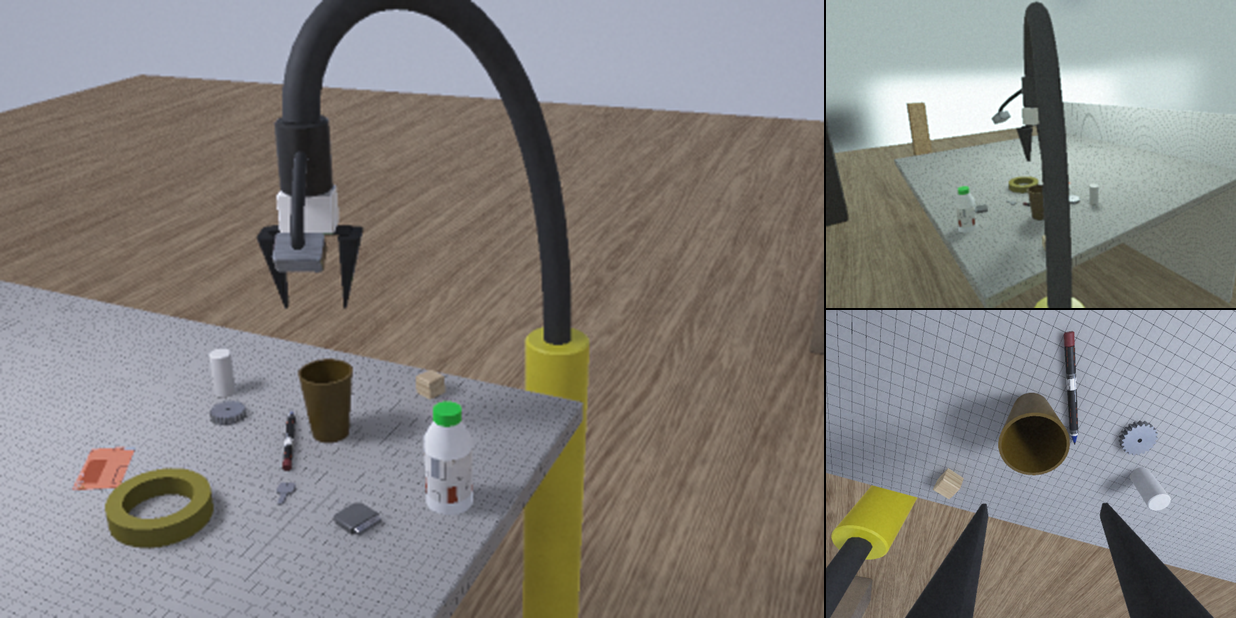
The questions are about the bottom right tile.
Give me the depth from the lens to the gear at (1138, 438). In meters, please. 0.298 m
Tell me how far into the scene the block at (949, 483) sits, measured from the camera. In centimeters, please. 31.2 cm
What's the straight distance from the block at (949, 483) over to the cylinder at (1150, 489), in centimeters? 26.4 cm
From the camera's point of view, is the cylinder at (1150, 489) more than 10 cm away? yep
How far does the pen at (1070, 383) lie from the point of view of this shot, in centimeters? 25.7 cm
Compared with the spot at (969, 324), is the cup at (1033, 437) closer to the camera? nope
